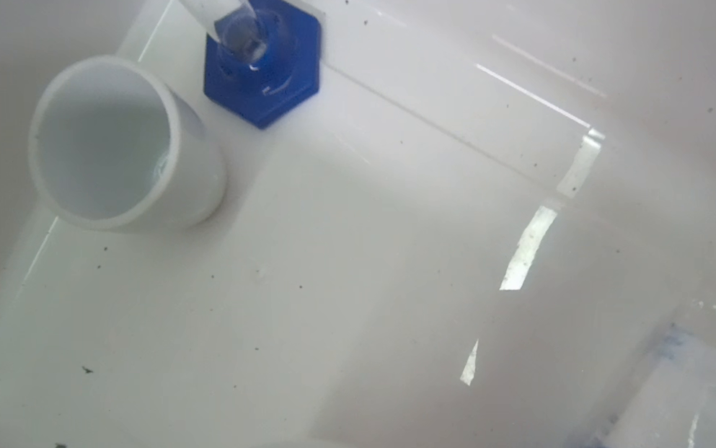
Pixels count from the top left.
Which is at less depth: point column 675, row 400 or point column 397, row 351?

Point column 675, row 400 is nearer.

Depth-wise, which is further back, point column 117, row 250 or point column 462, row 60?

The farther one is point column 117, row 250.

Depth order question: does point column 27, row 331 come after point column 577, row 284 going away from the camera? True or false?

True.

